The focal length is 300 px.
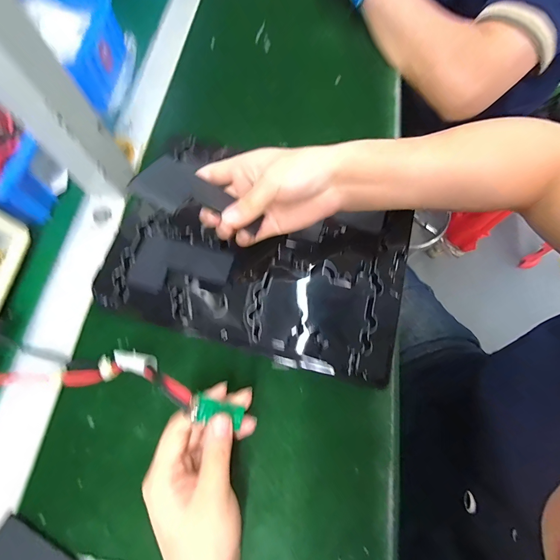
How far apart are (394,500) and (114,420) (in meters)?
0.245

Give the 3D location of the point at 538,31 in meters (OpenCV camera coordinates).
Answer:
(0.287, -0.276, 0.335)

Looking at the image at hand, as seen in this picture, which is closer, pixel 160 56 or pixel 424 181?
pixel 424 181

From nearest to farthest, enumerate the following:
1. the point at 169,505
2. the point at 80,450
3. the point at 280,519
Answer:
1. the point at 169,505
2. the point at 280,519
3. the point at 80,450

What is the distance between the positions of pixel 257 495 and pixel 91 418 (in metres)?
0.159

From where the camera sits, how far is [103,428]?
265 mm

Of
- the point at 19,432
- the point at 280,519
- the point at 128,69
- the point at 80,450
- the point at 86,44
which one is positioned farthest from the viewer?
the point at 128,69

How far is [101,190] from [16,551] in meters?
0.317

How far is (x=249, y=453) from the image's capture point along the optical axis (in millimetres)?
252

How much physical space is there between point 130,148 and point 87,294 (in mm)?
178

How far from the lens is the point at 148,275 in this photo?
30.8cm

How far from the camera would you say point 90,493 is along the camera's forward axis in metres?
0.245

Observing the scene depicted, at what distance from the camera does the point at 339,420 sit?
10.41 inches

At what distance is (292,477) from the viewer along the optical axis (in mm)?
246

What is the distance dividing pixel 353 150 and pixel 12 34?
0.791 ft

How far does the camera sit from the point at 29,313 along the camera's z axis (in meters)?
0.277

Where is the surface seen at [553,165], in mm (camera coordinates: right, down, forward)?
(217, -91, 240)

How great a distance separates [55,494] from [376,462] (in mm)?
264

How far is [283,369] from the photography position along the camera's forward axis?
27.7 cm

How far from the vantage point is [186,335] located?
28.1cm

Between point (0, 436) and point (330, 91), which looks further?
point (330, 91)

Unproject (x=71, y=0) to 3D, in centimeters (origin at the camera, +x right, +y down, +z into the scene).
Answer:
(-25.0, -33.6, 36.2)
